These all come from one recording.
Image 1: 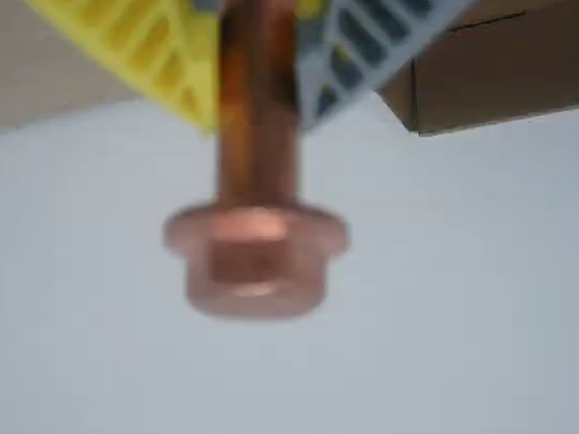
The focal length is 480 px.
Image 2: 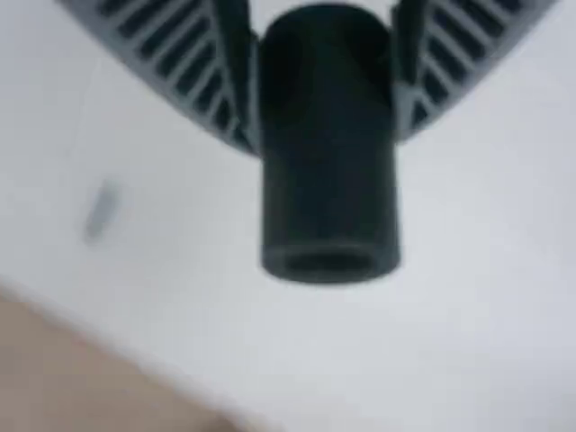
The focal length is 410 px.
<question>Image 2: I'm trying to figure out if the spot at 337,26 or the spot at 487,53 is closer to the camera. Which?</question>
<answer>spot at 487,53</answer>
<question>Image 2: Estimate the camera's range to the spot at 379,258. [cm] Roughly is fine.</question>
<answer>11</answer>
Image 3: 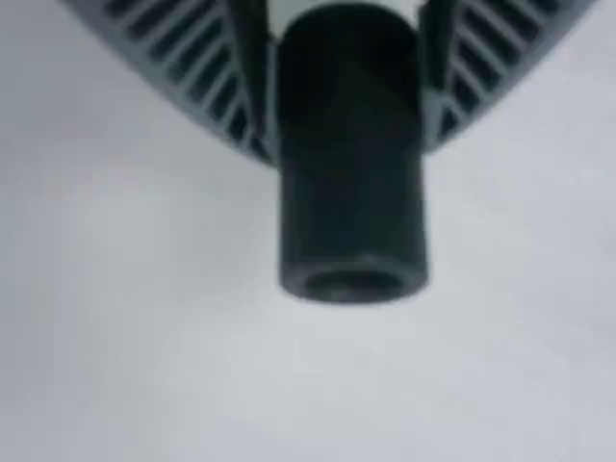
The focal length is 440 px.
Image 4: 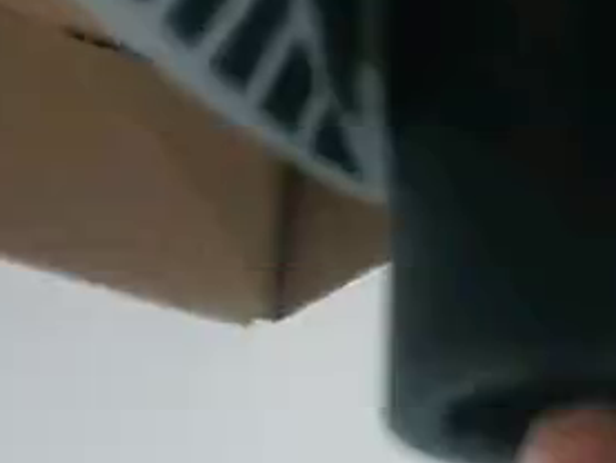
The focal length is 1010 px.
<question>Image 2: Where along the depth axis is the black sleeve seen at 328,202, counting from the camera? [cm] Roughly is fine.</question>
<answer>11</answer>
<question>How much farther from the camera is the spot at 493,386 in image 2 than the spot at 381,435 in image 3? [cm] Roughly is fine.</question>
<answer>11</answer>
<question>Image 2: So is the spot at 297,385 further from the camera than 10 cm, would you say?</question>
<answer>yes</answer>
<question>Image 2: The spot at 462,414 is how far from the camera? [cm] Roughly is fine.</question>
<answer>25</answer>
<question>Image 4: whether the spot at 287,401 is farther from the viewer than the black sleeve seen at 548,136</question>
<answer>yes</answer>
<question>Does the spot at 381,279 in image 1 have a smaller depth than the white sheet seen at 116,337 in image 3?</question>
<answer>no</answer>
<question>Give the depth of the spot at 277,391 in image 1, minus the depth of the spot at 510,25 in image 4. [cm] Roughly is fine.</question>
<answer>30</answer>
